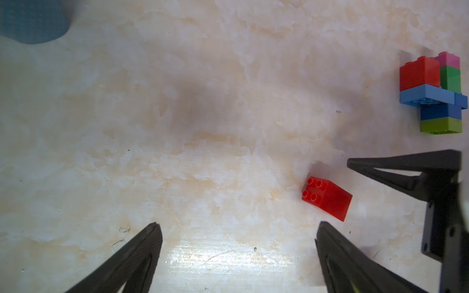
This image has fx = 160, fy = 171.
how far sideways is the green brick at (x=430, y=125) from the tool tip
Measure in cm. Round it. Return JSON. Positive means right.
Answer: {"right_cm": 31}
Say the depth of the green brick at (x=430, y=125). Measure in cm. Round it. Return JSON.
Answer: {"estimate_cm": 27}
